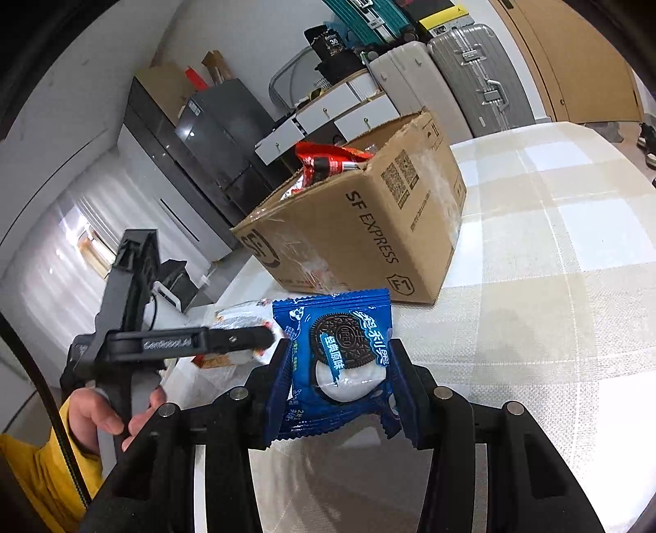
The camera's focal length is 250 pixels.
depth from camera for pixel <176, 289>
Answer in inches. roughly 67.2 inches
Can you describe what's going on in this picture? A hand in a yellow sleeve holds a black gripper that has hold of a snack packet above a cloth-covered table, with an open cardboard box and suitcases behind.
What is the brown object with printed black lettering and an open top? It is a cardboard shipping box marked SF Express.
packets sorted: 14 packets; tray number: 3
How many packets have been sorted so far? 14 packets
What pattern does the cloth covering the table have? A beige and white check
